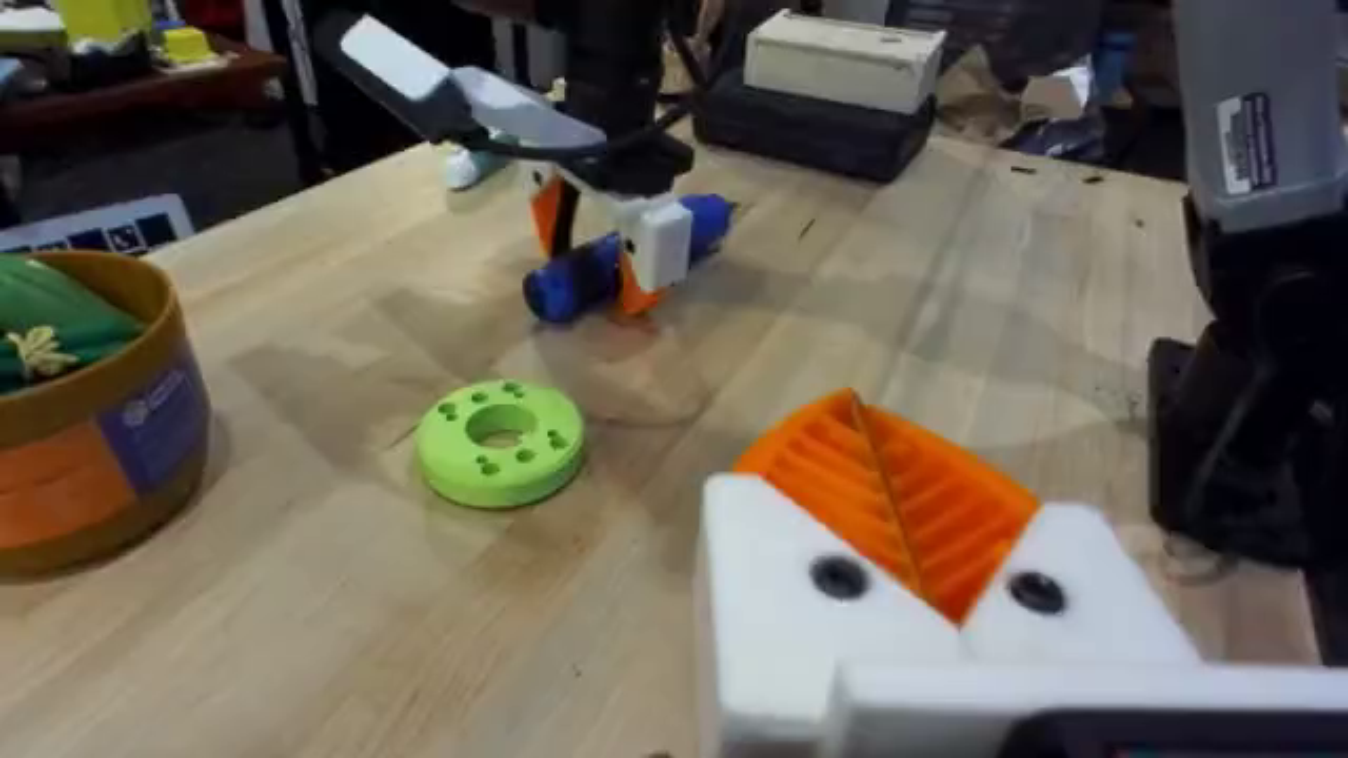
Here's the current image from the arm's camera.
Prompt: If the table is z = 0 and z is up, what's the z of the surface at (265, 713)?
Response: 0.0cm

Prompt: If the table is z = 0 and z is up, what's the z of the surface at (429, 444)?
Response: 2.0cm

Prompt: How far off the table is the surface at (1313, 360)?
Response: 9.5cm

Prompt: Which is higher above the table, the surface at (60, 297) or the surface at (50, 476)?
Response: the surface at (60, 297)

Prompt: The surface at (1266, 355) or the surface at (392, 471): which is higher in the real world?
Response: the surface at (1266, 355)

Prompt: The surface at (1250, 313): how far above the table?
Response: 11.2cm

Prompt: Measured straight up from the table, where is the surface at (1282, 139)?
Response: 18.9cm

